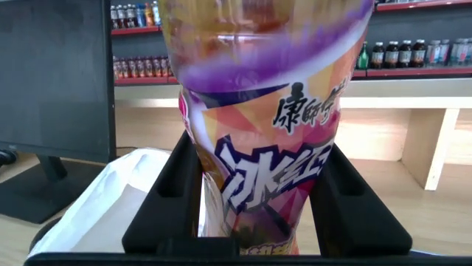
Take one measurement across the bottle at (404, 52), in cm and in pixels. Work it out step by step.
Real size ≈ 17.0 cm
Edges: (403, 67), (406, 40)
Size in the image = √((406 − 403)² + (67 − 40)²) = 27 px
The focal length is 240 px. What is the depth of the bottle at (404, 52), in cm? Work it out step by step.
Distance from the camera = focal length × real size / size in the image = 240 × 17.0 / 27 = 151.1 cm
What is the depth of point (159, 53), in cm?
202.5
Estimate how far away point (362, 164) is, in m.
0.483
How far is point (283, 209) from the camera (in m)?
0.089
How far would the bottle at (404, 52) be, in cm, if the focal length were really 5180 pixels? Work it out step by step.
Distance from the camera = focal length × real size / size in the image = 5180 × 17.0 / 27 = 3261.5 cm
